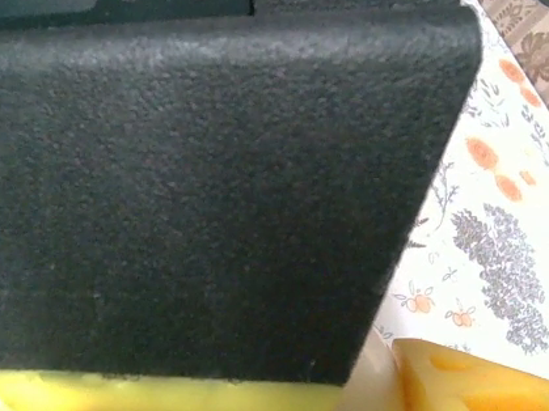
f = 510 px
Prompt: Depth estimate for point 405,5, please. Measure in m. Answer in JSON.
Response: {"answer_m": 0.047}

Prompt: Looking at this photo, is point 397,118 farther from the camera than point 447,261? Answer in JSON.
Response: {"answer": false}

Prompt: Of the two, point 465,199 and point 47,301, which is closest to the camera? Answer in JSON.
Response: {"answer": "point 47,301"}

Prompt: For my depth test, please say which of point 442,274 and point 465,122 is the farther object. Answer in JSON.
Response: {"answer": "point 465,122"}

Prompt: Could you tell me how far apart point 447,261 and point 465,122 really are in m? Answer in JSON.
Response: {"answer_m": 0.178}

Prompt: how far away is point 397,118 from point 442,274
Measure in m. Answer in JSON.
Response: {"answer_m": 0.368}

